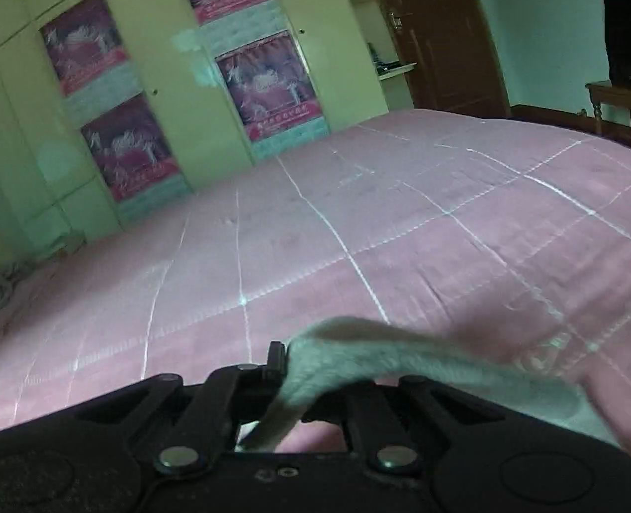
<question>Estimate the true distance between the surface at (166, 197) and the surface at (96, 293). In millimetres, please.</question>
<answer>Roughly 1036 mm</answer>
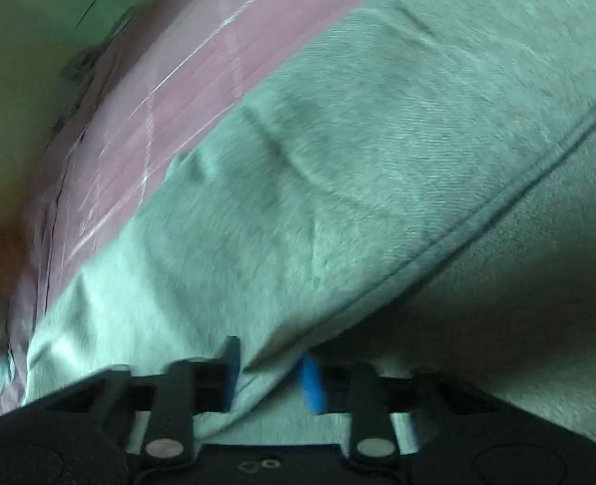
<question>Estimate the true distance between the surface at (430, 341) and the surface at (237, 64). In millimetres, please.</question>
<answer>Roughly 334 mm</answer>
